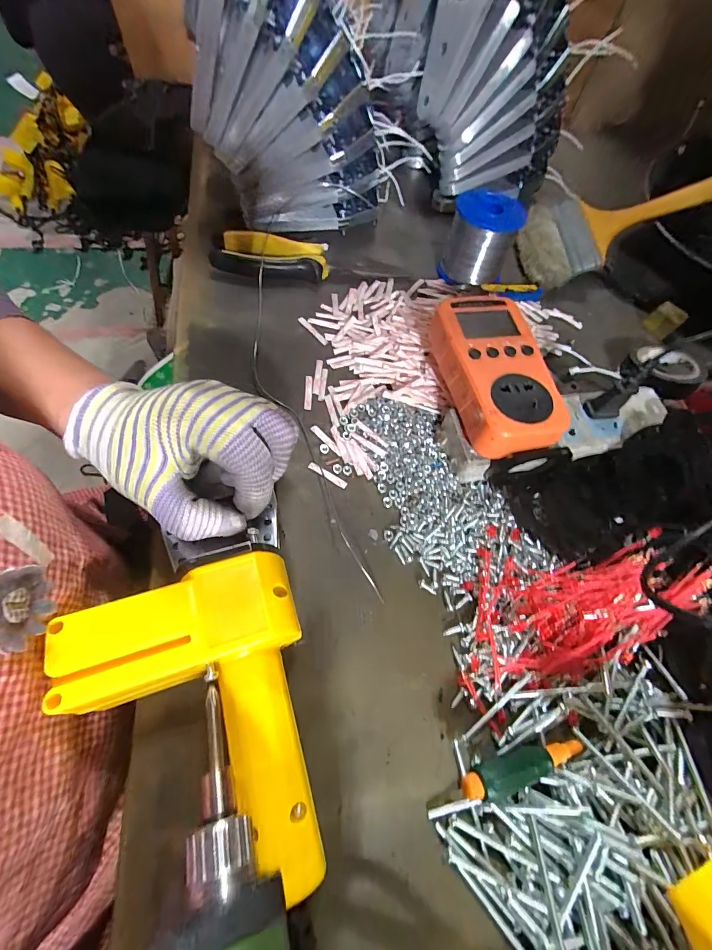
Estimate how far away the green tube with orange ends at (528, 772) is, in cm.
20.2
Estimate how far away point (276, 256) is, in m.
0.342
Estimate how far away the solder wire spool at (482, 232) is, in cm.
36.8
